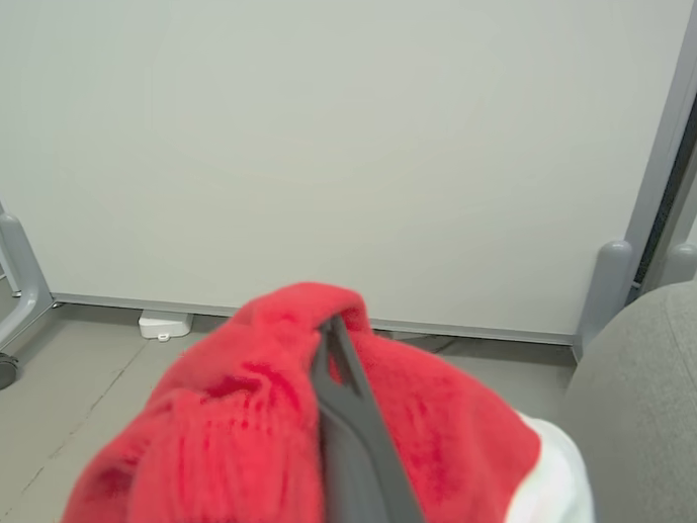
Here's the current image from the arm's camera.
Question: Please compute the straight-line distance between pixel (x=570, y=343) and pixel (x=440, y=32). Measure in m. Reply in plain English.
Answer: Around 0.489 meters, point to point.

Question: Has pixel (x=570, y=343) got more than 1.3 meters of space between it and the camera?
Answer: no

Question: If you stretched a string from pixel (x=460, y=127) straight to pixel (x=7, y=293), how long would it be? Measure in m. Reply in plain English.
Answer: Best guess: 1.007 meters.

